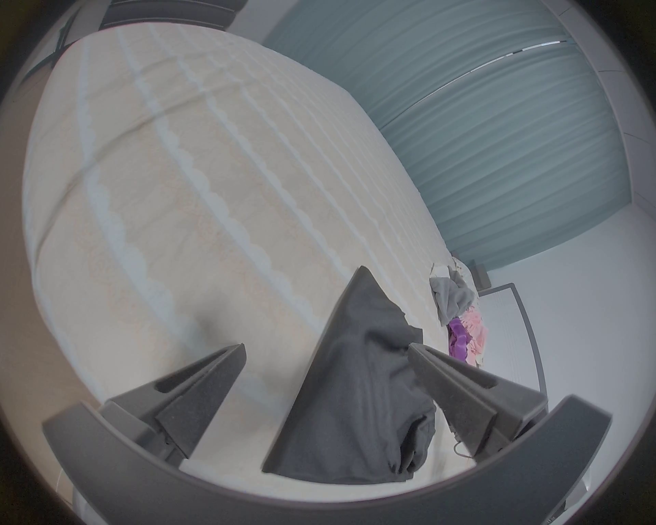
Q: camera to the spot at x=419, y=278 distance pls
Measure in mm. Just the number.
A: 421
Q: is the spot at x=412, y=133 behind the spot at x=181, y=251 depth-wise
(yes/no)
A: Yes.
Q: Work out how far the spot at x=412, y=133 is from the spot at x=419, y=278. Measure in mm. Just the number.
A: 1360
Q: How far does the camera sit from the spot at x=396, y=268, in mm? Just the number.
A: 333
Q: For this image, determine the depth of the spot at x=382, y=310. Measure in mm. Just the number.
A: 210
